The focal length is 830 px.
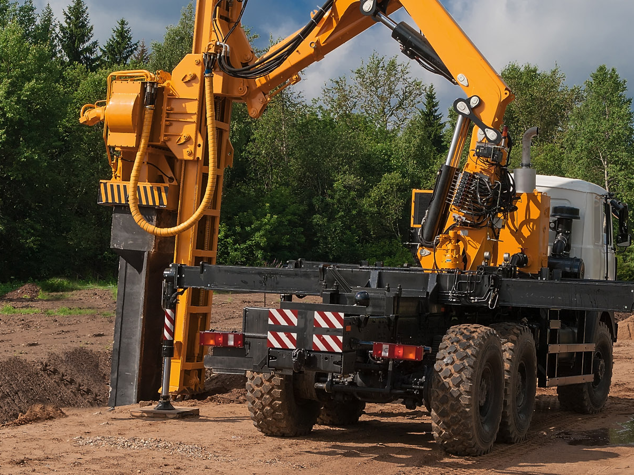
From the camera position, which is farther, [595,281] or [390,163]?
[390,163]

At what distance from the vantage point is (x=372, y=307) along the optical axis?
838 centimetres

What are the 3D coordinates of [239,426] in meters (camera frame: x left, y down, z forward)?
(0.93, 2.25, 9.97)

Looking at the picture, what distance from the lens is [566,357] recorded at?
11190 millimetres

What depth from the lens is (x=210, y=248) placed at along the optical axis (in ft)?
39.2

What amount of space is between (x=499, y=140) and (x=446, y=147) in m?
43.2

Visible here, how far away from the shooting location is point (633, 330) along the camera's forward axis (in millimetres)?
26300

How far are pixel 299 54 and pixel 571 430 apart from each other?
626cm

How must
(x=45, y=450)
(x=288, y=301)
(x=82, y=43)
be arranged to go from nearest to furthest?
(x=45, y=450) → (x=288, y=301) → (x=82, y=43)

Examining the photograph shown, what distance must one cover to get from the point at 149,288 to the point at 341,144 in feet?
106

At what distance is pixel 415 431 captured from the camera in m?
10.1

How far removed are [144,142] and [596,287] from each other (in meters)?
6.19

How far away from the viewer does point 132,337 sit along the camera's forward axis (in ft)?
38.3

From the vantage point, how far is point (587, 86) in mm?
46785

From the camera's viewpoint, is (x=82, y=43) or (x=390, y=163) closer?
(x=390, y=163)

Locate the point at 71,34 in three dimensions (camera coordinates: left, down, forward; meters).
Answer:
(16.21, -13.40, 55.73)

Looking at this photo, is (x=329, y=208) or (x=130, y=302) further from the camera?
(x=329, y=208)

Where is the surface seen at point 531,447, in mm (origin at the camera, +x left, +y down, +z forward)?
(-2399, 2347, 9242)

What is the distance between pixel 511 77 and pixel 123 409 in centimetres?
5683

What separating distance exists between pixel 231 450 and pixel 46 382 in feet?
18.0

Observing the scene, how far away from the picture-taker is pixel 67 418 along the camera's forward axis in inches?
414

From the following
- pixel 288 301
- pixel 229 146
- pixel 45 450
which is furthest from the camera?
pixel 229 146

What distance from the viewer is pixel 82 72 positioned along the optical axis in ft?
146
